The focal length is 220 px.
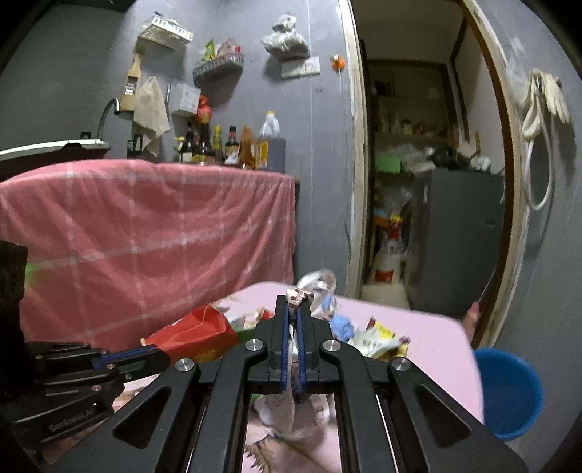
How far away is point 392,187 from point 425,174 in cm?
74.3

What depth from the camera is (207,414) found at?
0.04m

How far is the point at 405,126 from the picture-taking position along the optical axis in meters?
1.67

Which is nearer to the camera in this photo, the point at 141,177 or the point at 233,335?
the point at 233,335

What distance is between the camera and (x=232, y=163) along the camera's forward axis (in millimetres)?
802

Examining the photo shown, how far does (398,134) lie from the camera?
5.512 feet

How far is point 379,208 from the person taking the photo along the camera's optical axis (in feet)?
5.21

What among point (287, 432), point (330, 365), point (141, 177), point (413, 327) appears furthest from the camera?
point (413, 327)

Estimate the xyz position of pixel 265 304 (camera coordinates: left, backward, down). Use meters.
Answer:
(0.044, -0.409, 0.115)

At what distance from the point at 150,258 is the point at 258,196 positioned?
13.39 inches

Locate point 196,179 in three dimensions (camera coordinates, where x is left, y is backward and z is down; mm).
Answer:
(172, -382, -119)

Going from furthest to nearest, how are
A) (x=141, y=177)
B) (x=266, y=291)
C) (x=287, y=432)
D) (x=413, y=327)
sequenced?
1. (x=266, y=291)
2. (x=413, y=327)
3. (x=141, y=177)
4. (x=287, y=432)

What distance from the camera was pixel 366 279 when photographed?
1666mm

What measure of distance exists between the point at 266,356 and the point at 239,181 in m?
0.48

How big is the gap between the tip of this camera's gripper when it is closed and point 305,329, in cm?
3.9

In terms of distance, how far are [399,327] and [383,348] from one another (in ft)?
0.40

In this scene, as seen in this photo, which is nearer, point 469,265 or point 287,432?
point 287,432

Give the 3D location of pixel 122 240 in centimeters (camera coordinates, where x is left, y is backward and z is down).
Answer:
(23.8, -25.6, -0.4)

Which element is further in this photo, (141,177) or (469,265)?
(469,265)

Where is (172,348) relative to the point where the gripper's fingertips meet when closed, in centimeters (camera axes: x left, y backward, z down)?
(9.0, -1.3, 4.4)

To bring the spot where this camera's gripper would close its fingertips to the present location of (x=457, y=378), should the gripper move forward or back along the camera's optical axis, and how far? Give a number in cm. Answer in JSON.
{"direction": "forward", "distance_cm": 5.4}

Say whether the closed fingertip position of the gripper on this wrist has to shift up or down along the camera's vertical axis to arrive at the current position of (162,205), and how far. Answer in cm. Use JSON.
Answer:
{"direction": "up", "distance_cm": 9.8}

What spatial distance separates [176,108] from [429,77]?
87.30 inches

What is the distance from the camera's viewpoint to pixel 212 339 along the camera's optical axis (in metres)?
0.17

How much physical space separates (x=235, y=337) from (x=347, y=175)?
2.409ft

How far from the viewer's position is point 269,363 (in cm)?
7.2

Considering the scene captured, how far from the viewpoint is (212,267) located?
44.2 centimetres
